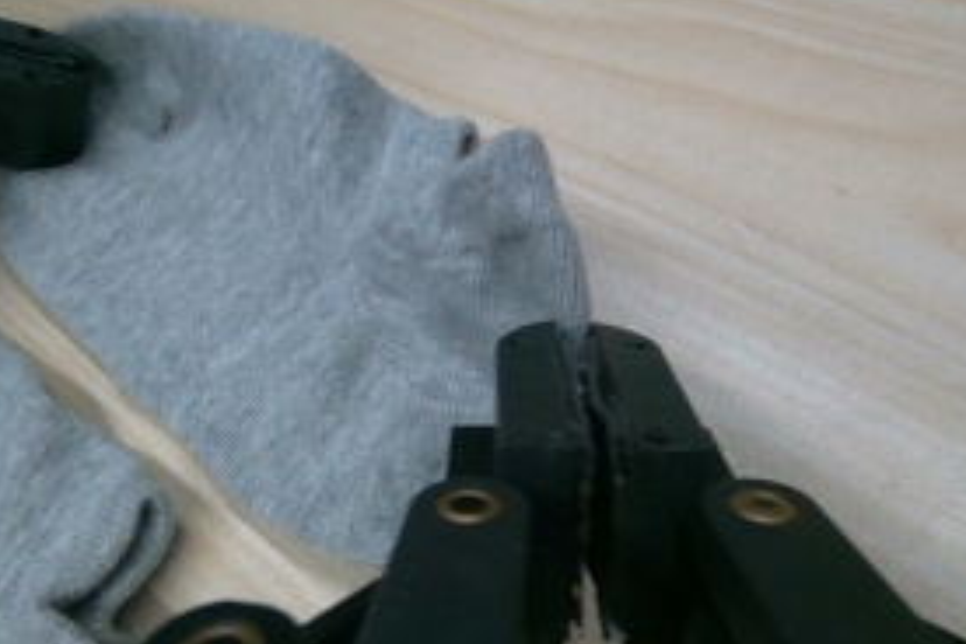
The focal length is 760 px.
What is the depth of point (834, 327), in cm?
11.9
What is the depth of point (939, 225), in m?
0.122
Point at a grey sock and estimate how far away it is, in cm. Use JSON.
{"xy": [281, 246], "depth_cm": 14.4}
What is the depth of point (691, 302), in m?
0.127
